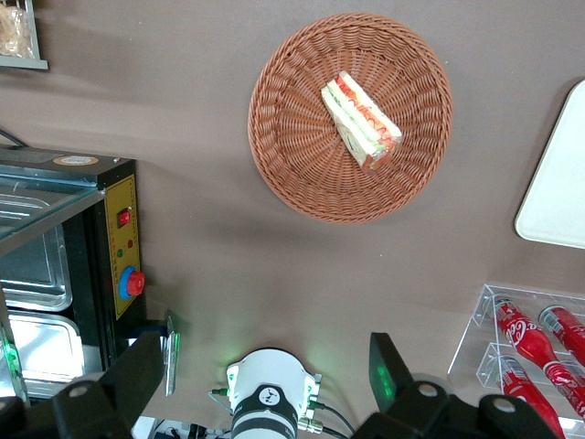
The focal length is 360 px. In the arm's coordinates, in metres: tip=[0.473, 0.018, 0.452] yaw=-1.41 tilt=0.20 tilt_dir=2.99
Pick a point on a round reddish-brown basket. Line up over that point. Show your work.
Round reddish-brown basket: at (293, 156)
Where the gripper would land: (301, 163)
Gap right in the image ≈ -0.013 m
Gap up in the image ≈ 0.010 m
Image right, in the arm's axes = (cos(yaw), sin(yaw)) = (cos(-1.41), sin(-1.41)) = (0.160, -0.987)
Image up, in the arm's axes = (-sin(yaw), cos(yaw)) = (0.987, 0.160)
Move = gap right × image right + gap up × image up = -0.013 × (0.160, -0.987) + 0.010 × (0.987, 0.160) = (0.008, 0.014) m
New position = tip + move = (0.473, 0.018) + (0.008, 0.014) = (0.481, 0.032) m
Length of the move = √(0.008² + 0.014²) = 0.016 m
Lined up already (within 0.02 m)? 0.016 < 0.02, so yes
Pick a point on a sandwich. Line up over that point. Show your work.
Sandwich: at (361, 124)
Where the gripper would land: (301, 163)
Gap right in the image ≈ 0.081 m
Gap up in the image ≈ 0.067 m
Image right, in the arm's axes = (cos(yaw), sin(yaw)) = (cos(-1.41), sin(-1.41)) = (0.160, -0.987)
Image up, in the arm's axes = (-sin(yaw), cos(yaw)) = (0.987, 0.160)
Move = gap right × image right + gap up × image up = 0.081 × (0.160, -0.987) + 0.067 × (0.987, 0.160) = (0.079, -0.069) m
New position = tip + move = (0.473, 0.018) + (0.079, -0.069) = (0.552, -0.051) m
Length of the move = √(0.079² + (-0.069)²) = 0.105 m
Lined up already (within 0.02 m)? 0.105 ≥ 0.02, so no
